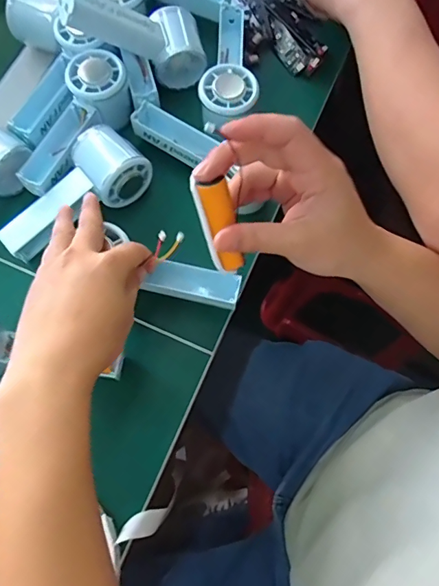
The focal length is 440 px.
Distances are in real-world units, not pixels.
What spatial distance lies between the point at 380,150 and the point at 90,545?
0.369 metres

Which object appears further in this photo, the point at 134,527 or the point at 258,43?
the point at 258,43

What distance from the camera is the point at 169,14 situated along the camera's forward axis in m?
0.443

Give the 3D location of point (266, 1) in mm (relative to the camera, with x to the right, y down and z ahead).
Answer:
(53, -331, 491)

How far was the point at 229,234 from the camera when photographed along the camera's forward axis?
0.966 ft

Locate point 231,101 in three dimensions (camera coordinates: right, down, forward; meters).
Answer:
(0.011, -0.181, 0.411)

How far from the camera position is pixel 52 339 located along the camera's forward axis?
27.8cm

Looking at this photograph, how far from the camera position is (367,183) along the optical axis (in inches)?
20.39

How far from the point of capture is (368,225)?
0.319m

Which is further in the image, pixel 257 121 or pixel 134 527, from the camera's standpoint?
pixel 134 527

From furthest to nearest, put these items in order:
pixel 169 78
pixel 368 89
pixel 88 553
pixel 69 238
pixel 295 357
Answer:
pixel 295 357 → pixel 169 78 → pixel 368 89 → pixel 69 238 → pixel 88 553

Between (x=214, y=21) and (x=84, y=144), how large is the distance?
21.4 cm

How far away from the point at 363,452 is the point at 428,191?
24.3 cm

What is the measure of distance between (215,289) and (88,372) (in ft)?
0.529

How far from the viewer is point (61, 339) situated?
0.918ft

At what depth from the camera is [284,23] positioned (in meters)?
0.492

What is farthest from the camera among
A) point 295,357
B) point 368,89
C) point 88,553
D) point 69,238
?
point 295,357

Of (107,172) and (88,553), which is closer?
(88,553)

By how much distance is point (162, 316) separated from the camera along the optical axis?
40.5 centimetres

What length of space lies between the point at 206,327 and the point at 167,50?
28.4 centimetres

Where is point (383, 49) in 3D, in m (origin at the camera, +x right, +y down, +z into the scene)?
(0.143, -0.212, 0.377)

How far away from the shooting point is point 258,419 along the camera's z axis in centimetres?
55.1

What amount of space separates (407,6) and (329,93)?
0.383 feet
